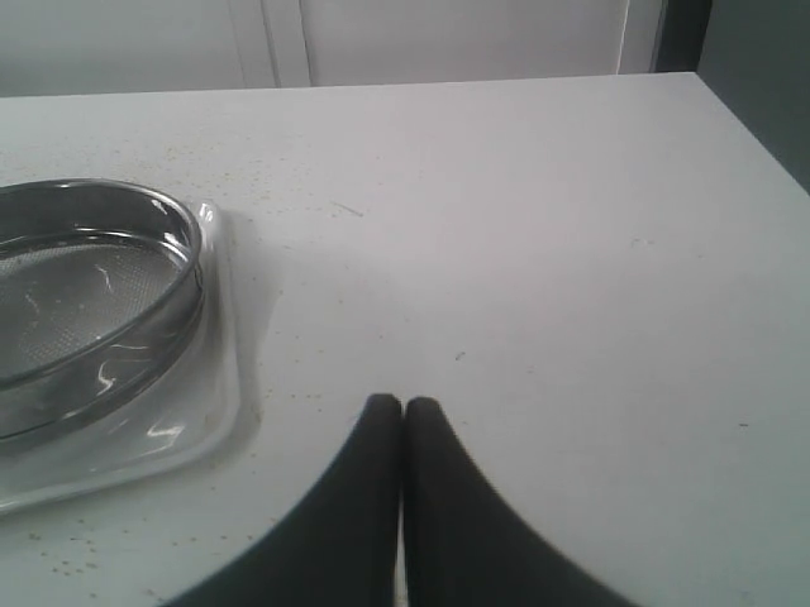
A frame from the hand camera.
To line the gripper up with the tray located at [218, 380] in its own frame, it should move 10 cm to the left and 10 cm down.
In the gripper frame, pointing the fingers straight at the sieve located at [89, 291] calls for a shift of 19 cm to the left and 7 cm down.
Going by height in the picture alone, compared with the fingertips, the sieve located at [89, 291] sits higher.
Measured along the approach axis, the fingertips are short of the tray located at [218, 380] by 21 cm.
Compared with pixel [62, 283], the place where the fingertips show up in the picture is lower.
